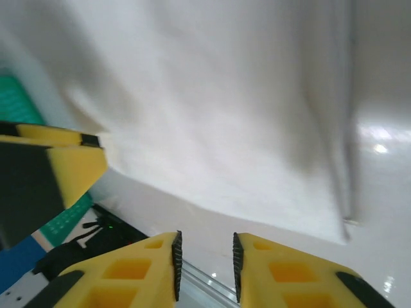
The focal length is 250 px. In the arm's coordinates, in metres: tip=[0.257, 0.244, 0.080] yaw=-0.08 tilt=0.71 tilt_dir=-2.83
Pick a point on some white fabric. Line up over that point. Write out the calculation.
White fabric: pixel (219, 128)
Spot straight below the gripper: (288, 150)
Offset right in the picture: about -0.045 m
Offset up in the picture: about -0.006 m (measured parallel to the ground, though from here the point appears above the landing spot)
Picture right, in the arm's axes = (cos(yaw), sin(yaw)) = (cos(-0.08), sin(-0.08)) = (0.997, -0.080)
Picture up, in the arm's axes = (-sin(yaw), cos(yaw)) = (0.080, 0.997)
Move = offset right * picture right + offset up * picture up = -0.045 * (0.997, -0.080) + (-0.006) * (0.080, 0.997) = (-0.045, -0.002) m
Goal = tip + move = (0.257, 0.244) + (-0.045, -0.002) = (0.212, 0.242) m
Distance to move = sqrt((-0.045)^2 + (-0.002)^2) = 0.045 m
Lined up already (within 0.02 m)? 0.045 >= 0.02, so no
